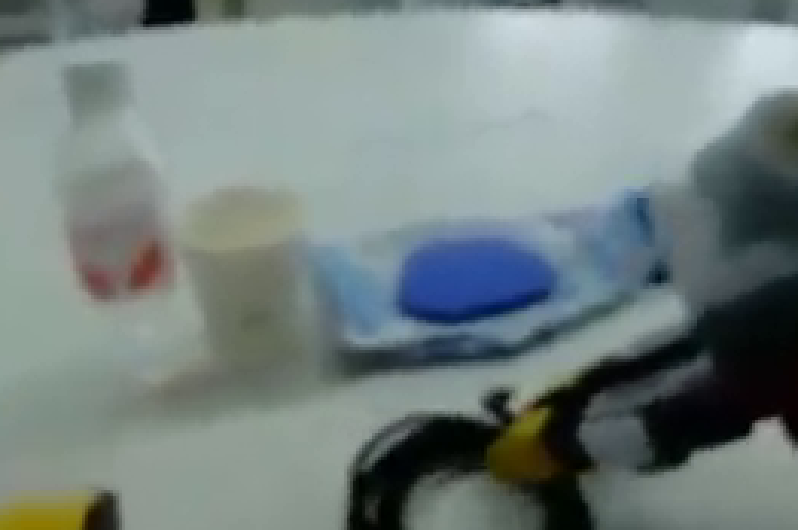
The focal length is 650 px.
max dimension of the white paper cup:
0.095m.
